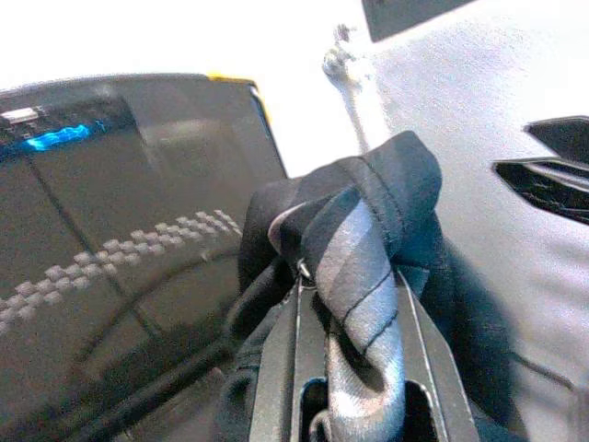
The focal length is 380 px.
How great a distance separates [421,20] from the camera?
62.9 cm

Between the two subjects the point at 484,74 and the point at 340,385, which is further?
the point at 484,74

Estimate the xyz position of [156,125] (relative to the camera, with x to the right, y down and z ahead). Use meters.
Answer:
(-0.137, -0.092, 0.365)

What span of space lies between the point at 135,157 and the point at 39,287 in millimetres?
137

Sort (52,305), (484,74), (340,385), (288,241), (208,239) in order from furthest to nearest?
(484,74) → (208,239) → (52,305) → (288,241) → (340,385)

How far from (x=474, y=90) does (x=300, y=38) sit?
0.919ft

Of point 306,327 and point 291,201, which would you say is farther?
point 291,201

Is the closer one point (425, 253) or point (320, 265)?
point (320, 265)

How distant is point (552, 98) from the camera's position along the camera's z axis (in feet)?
1.609

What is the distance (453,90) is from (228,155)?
399mm

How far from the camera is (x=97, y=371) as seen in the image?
0.340 meters

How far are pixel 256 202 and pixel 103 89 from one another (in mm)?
298

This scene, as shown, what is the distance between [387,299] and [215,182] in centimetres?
34.9

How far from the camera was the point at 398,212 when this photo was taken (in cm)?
8.2

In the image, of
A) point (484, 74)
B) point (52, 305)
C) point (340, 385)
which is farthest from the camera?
point (484, 74)

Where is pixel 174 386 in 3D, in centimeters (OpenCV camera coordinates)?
(-12.4, 16.7, 37.6)

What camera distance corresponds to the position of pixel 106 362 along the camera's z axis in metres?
0.344

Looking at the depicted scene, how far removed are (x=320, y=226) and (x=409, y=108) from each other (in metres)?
0.664

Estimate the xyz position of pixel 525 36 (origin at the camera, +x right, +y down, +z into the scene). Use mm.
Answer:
(300, -242, 491)

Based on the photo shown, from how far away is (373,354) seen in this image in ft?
0.214

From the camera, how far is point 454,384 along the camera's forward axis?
6.5cm

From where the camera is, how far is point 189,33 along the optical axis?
1.506 feet

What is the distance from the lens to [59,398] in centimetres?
32.3
